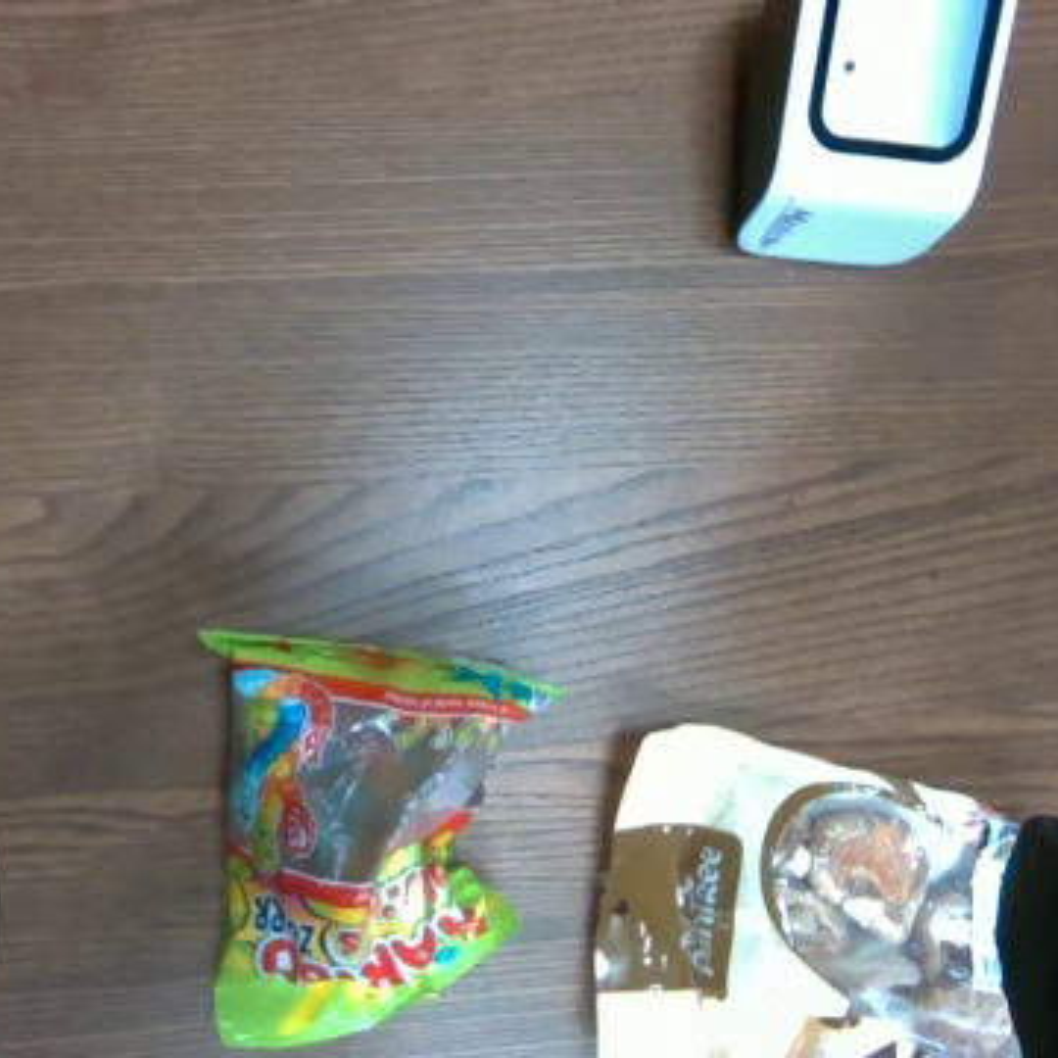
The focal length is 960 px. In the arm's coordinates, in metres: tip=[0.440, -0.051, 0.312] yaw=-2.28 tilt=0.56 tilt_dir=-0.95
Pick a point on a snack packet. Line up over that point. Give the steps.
Snack packet: pixel (371, 724)
Going straight down, the gripper lands at: (373, 675)
Error right in the picture: about -0.001 m
Error up in the picture: about -0.018 m
Picture right, in the arm's axes = (cos(yaw), sin(yaw)) = (cos(-2.28), sin(-2.28)) = (-0.651, -0.759)
Picture up, in the arm's axes = (-sin(yaw), cos(yaw)) = (0.759, -0.651)
Move = error right * picture right + error up * picture up = -0.001 * (-0.651, -0.759) + (-0.018) * (0.759, -0.651) = (-0.013, 0.012) m
Target = tip + move = (0.440, -0.051) + (-0.013, 0.012) = (0.427, -0.039) m
Distance to move = sqrt((-0.013)^2 + 0.012^2) = 0.018 m
Lined up before moving (within 0.02 m)? 0.018 < 0.02, so yes
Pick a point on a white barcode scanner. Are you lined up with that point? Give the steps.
White barcode scanner: pixel (874, 72)
Going straight down, the gripper lands at: (373, 675)
Error right in the picture: about 0.190 m
Error up in the picture: about 0.241 m
Picture right, in the arm's axes = (cos(yaw), sin(yaw)) = (cos(-2.28), sin(-2.28)) = (-0.651, -0.759)
Picture up, in the arm's axes = (-sin(yaw), cos(yaw)) = (0.759, -0.651)
Move = error right * picture right + error up * picture up = 0.190 * (-0.651, -0.759) + 0.241 * (0.759, -0.651) = (0.059, -0.301) m
Target = tip + move = (0.440, -0.051) + (0.059, -0.301) = (0.499, -0.352) m
Distance to move = sqrt(0.059^2 + (-0.301)^2) = 0.307 m
Lined up (within 0.02 m)? 0.307 >= 0.02, so no
